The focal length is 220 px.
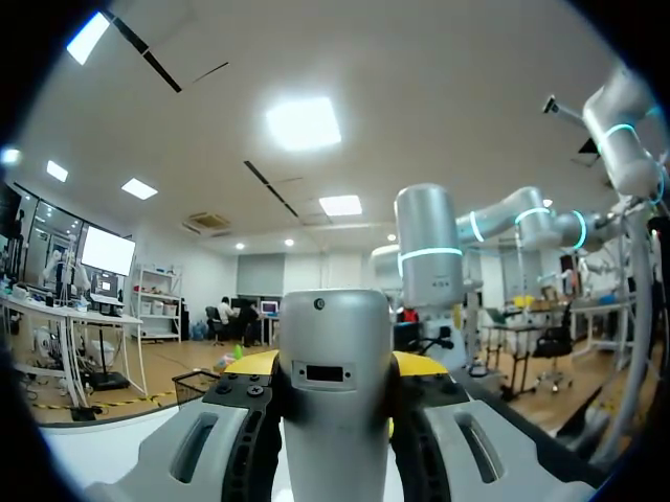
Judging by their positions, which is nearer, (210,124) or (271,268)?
(210,124)

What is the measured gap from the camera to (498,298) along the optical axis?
412.5 cm

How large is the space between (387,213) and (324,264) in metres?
2.181

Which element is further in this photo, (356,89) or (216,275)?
(216,275)

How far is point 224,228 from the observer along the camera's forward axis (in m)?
4.326

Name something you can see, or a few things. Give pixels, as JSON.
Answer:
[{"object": "probe", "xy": [335, 396]}]

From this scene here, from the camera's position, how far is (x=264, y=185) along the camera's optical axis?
289.5cm

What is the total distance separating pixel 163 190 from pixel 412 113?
144.61 inches

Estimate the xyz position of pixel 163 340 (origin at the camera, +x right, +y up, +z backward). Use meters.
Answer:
(-3.698, -1.715, -3.319)

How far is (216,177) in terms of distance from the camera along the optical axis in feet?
8.380

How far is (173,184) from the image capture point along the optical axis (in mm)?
2516

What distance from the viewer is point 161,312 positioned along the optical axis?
3.369 metres

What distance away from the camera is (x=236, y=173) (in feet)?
8.341

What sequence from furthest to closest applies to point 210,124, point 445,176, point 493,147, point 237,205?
1. point 237,205
2. point 445,176
3. point 493,147
4. point 210,124

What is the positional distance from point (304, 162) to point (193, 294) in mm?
4196

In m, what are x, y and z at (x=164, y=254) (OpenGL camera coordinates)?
(-3.904, 0.092, -3.810)

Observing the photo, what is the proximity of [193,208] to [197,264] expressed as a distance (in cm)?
190.4

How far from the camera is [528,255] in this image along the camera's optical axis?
138.94 inches
